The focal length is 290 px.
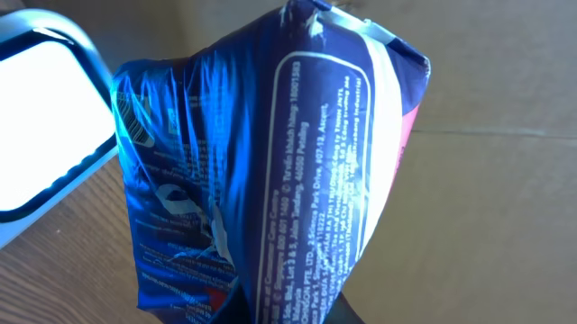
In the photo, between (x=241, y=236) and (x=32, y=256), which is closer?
(x=241, y=236)

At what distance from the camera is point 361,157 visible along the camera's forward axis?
0.06 metres

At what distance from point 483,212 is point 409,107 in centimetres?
28.0

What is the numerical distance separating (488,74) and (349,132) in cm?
18.8

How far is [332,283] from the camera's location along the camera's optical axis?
6.3 cm

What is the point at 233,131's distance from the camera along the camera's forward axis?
0.07 meters

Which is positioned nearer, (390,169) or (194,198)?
(390,169)

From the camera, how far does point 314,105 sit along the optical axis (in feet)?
0.20

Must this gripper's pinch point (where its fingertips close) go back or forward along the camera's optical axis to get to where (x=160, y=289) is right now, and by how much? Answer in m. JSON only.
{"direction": "forward", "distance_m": 0.019}

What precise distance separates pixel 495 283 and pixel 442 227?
0.14 meters

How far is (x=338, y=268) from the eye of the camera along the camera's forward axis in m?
0.06

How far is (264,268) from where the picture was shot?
0.203ft

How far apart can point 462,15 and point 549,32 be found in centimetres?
5.1

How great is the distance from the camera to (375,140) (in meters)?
0.07

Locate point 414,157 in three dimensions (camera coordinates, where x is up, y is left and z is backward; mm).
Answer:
(3, -112, -253)

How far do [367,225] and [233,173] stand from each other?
33mm

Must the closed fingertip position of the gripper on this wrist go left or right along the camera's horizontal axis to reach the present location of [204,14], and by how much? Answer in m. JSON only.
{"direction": "left", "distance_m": 0.058}

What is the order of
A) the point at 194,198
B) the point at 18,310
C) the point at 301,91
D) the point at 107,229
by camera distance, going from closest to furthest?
the point at 301,91
the point at 194,198
the point at 18,310
the point at 107,229

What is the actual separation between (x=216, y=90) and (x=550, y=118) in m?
0.25

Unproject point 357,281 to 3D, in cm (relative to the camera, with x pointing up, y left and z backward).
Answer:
(-17.7, -10.5, -42.7)

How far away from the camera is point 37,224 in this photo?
215mm

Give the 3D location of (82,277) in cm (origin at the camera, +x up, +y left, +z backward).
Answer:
(-10.2, 17.6, -25.1)

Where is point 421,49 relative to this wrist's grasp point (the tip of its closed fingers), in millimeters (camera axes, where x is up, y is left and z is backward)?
(108, -89, -96)

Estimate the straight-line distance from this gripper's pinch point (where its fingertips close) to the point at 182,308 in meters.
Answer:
0.05

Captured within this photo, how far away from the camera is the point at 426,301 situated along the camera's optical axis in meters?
0.43

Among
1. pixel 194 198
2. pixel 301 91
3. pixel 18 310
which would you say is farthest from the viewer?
pixel 18 310

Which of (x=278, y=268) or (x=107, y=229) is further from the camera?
(x=107, y=229)
